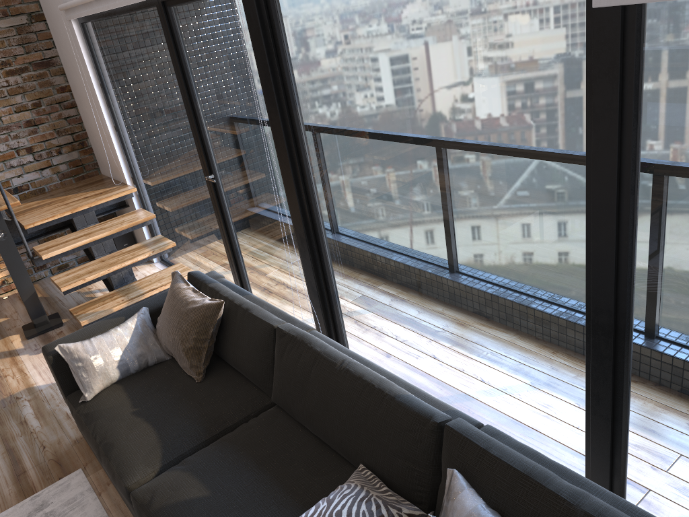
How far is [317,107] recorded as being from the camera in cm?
258

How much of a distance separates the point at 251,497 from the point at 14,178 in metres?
4.21

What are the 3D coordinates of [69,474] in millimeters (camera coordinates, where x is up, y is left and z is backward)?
(-1026, 1362, -2955)

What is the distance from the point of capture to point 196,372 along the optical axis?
9.33ft

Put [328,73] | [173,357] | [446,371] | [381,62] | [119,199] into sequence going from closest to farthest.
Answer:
[381,62], [328,73], [446,371], [173,357], [119,199]

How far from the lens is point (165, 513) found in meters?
2.14

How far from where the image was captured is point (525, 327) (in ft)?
6.96

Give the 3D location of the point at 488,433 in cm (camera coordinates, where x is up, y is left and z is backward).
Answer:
(-53, -46, -190)

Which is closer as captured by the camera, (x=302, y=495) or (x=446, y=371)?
(x=302, y=495)

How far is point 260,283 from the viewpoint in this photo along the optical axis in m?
3.85

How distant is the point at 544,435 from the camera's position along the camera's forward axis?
2271 mm

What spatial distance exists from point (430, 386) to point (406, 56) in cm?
146

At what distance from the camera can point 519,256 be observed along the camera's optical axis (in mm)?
2011

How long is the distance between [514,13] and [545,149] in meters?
0.39

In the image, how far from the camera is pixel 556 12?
1570 millimetres

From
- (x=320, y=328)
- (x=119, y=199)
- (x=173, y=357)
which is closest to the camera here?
(x=173, y=357)

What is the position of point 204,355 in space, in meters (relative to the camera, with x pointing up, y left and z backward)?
(-0.42, 0.67, -2.85)

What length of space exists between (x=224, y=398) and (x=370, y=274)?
872 mm

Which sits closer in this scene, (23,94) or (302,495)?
(302,495)

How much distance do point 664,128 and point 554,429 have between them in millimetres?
1201

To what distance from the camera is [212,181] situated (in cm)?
363

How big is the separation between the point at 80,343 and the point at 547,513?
7.49 ft

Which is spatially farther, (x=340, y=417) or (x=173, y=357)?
(x=173, y=357)
